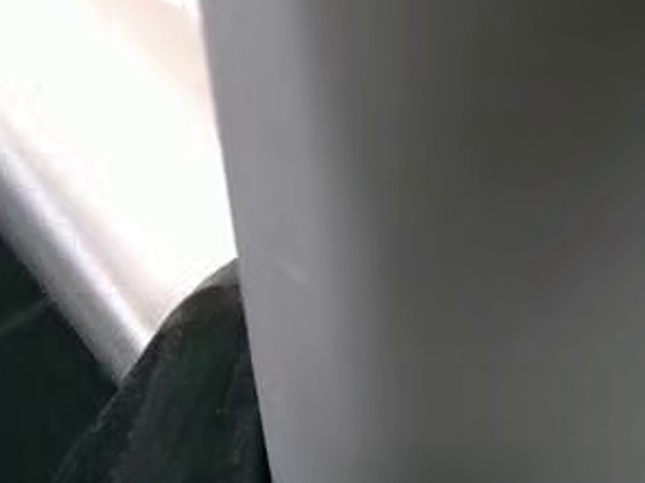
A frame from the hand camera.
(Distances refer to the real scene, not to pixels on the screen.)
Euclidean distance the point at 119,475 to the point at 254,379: 1.1 centimeters.
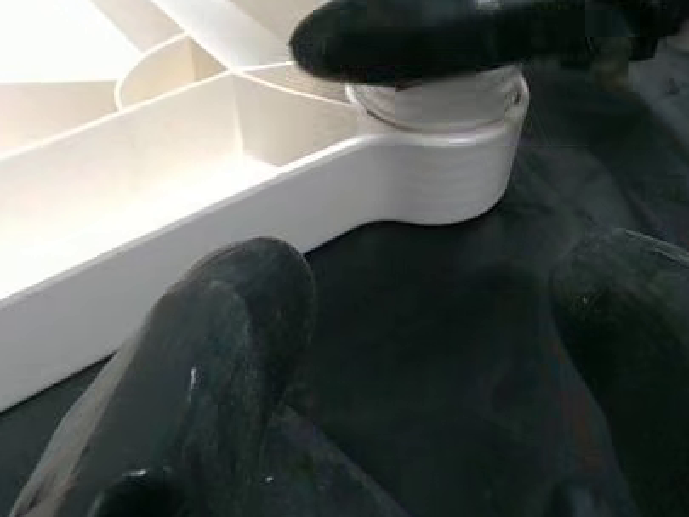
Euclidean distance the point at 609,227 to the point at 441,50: 8.4 centimeters.
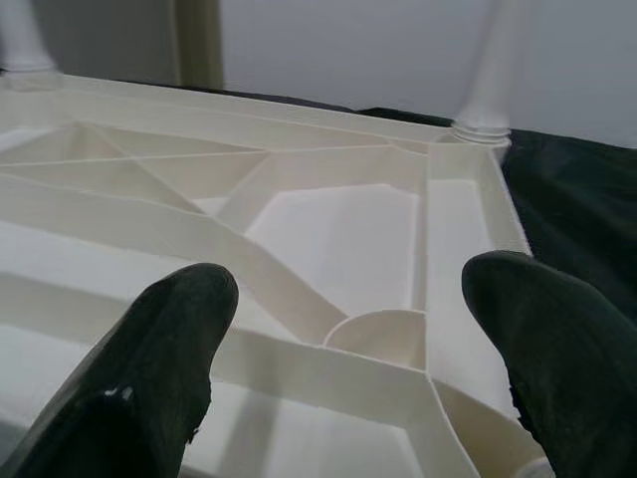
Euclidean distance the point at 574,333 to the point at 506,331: 2.0 centimeters.
